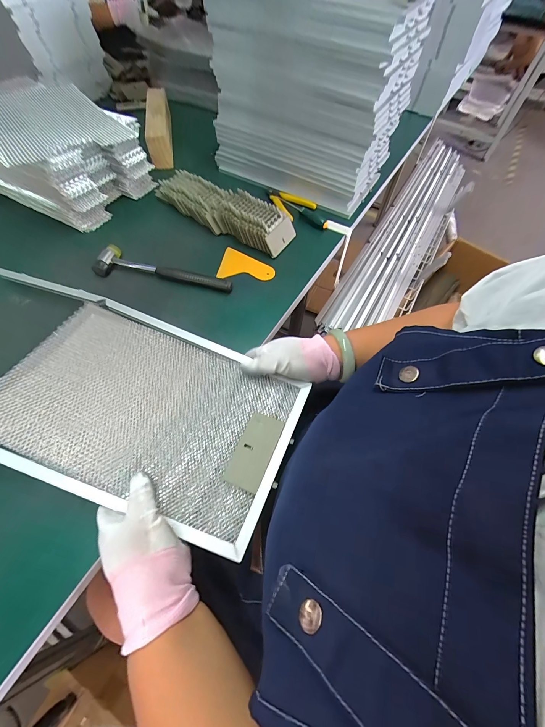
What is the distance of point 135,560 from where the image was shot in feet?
0.771

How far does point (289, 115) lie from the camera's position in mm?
570

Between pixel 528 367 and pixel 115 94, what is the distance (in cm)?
117.7

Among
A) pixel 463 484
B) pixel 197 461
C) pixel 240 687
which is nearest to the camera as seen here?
pixel 463 484

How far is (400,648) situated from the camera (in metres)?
0.129

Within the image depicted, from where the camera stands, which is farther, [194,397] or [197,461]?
[194,397]

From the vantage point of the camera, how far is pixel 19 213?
60.4 centimetres

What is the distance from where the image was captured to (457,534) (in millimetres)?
140

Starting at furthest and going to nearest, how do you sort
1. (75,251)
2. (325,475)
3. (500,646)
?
(75,251) → (325,475) → (500,646)

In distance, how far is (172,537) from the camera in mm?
263

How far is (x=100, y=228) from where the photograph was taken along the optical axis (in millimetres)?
574

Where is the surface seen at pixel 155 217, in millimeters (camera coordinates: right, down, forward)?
(-233, -290, 588)

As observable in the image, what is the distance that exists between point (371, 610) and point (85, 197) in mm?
692

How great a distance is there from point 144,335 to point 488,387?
1.287 ft

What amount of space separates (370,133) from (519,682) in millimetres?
686

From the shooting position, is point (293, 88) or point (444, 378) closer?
point (444, 378)

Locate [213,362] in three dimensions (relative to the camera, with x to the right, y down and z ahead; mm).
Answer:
(-80, -2, 402)

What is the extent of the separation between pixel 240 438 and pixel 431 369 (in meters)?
0.215

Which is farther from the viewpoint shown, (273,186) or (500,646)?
(273,186)

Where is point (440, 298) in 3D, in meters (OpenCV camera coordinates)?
(0.591, -0.230, 1.037)

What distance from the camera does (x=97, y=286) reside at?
51.4 cm

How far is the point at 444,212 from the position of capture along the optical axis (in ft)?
3.252

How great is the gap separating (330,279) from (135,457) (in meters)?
1.378
